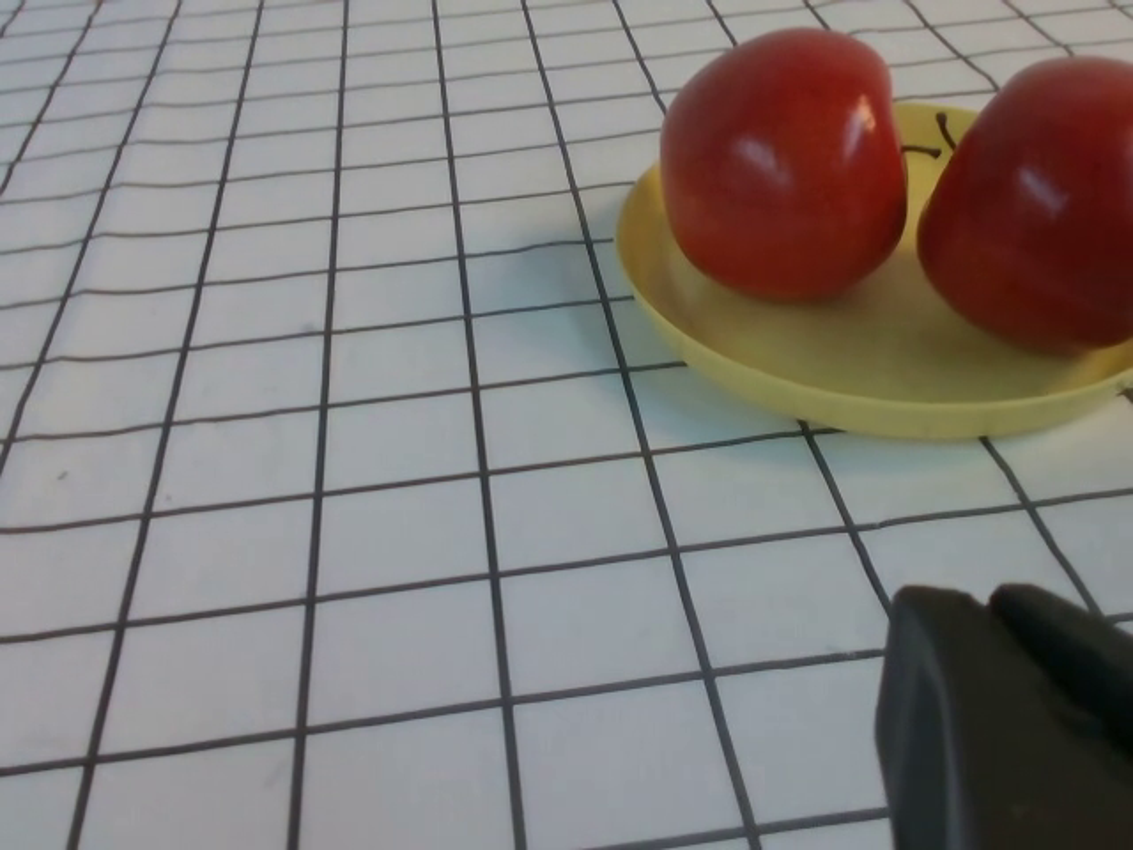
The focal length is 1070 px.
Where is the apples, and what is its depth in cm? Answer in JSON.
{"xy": [779, 160], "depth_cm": 30.9}
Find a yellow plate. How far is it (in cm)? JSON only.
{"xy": [850, 372], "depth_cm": 33.1}
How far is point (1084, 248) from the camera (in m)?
0.287
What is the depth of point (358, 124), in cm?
48.4
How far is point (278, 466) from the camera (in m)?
0.318
